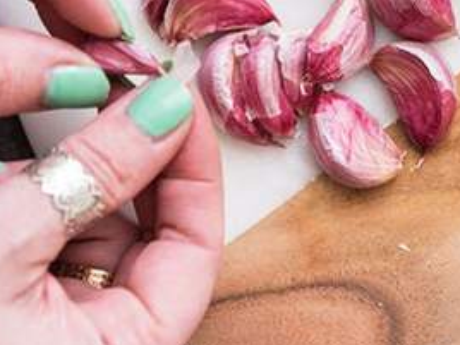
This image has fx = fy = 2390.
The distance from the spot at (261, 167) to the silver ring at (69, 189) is 12.1 cm.
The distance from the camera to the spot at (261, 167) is 70.8 cm.
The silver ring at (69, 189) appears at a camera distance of 59.4 cm.
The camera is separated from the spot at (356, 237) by 70.5 cm.
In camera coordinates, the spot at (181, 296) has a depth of 61.8 cm.
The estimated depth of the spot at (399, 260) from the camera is 70.6 cm.
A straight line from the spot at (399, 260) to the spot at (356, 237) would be 1.4 cm long.
